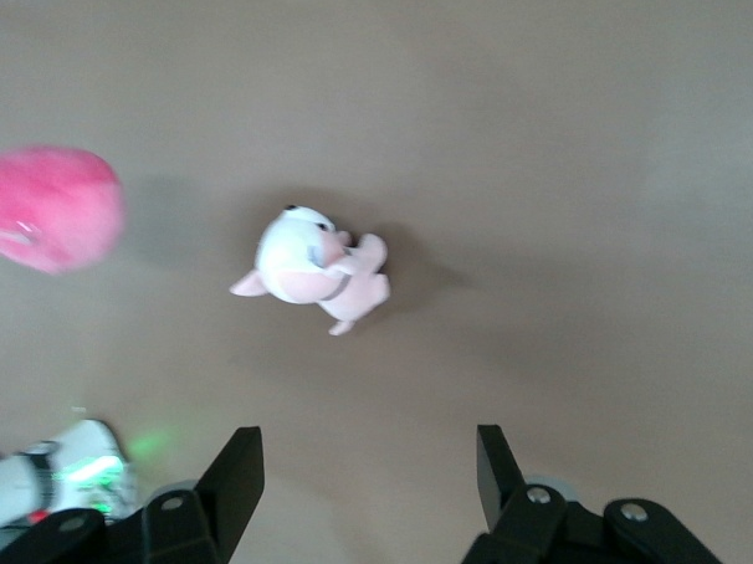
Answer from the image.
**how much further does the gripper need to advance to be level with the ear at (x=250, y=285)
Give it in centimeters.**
41.3 centimeters

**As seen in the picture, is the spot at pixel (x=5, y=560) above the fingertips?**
No

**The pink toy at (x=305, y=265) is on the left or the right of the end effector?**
Left

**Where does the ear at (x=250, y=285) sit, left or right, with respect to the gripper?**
Left

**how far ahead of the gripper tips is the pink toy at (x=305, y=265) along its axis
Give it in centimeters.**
36.5 centimeters

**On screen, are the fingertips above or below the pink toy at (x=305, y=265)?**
Below

